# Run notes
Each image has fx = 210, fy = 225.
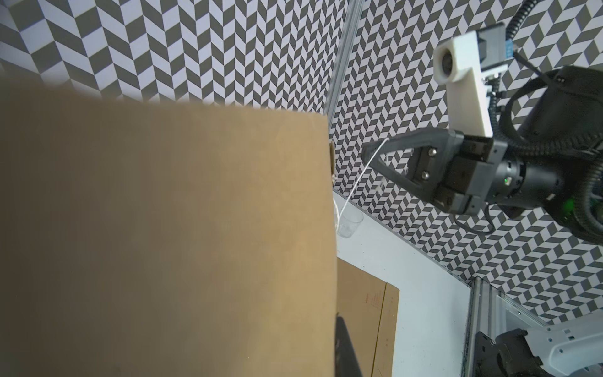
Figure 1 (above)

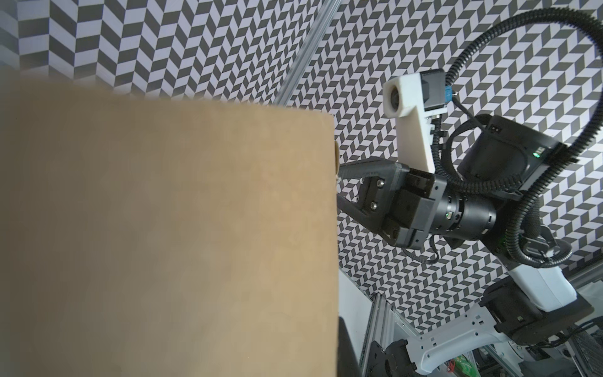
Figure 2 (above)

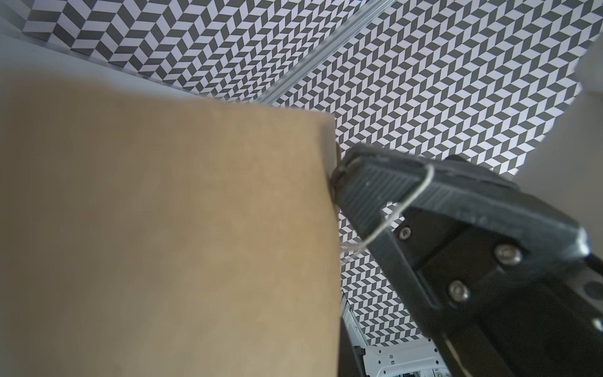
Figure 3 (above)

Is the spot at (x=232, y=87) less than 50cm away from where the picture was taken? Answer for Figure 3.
No.
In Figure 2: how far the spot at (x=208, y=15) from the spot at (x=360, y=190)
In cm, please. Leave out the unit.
45.2
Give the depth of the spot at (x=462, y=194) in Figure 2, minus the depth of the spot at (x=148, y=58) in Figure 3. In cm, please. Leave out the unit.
-19.8
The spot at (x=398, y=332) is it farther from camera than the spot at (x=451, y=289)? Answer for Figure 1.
No.
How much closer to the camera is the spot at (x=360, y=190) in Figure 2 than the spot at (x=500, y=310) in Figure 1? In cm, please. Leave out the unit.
40.2
